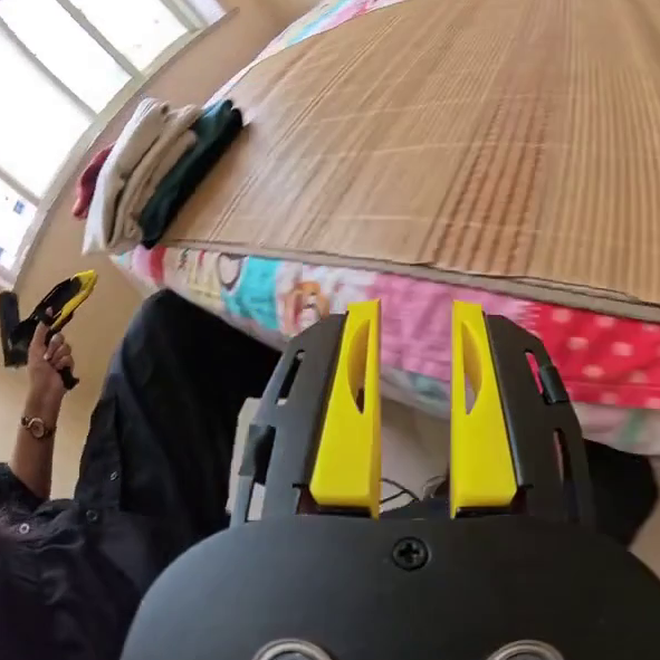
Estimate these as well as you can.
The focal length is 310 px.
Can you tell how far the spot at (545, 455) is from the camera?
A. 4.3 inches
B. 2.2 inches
B
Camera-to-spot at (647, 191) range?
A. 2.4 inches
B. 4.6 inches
B
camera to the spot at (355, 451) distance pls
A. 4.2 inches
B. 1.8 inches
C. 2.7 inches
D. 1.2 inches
C
